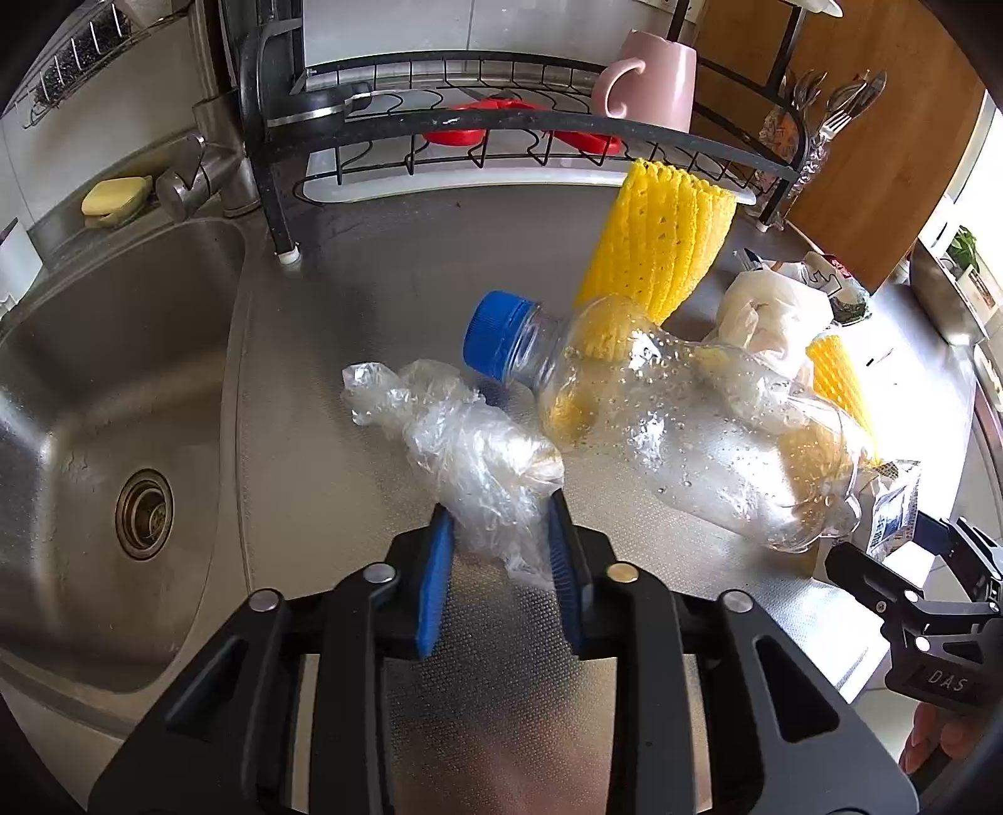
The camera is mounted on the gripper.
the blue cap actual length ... 3cm
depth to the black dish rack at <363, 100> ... 16cm
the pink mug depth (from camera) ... 23cm
